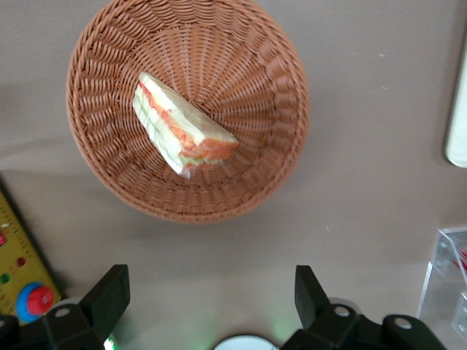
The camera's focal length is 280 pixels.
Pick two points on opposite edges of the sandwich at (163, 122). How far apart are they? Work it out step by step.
True size ≈ 13.6 cm
Edges: (133, 99), (216, 163)
Size in pixels = √((216 - 133)² + (163 - 99)²) = 105 px
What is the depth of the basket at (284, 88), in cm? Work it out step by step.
True size ≈ 29.0 cm
Edges: (68, 111), (309, 111)
Size in pixels = 309 - 68 = 241 px
Depth = focal length · true size / size in pixels = 280 · 29.0 / 241 = 33.7 cm
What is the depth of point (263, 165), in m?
0.400
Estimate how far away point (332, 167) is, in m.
0.437
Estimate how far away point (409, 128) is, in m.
0.414
